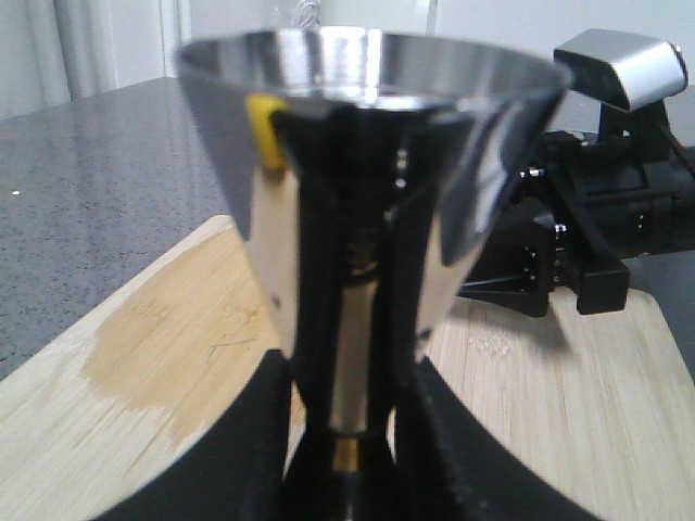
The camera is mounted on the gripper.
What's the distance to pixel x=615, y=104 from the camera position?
about 24.6 cm
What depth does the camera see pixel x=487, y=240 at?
about 24.5 cm
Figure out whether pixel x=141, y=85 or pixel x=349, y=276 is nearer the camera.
pixel x=349, y=276
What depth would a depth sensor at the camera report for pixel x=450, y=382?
about 23.3 cm
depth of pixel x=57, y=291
about 30.6 cm
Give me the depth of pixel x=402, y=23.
about 95.0 cm
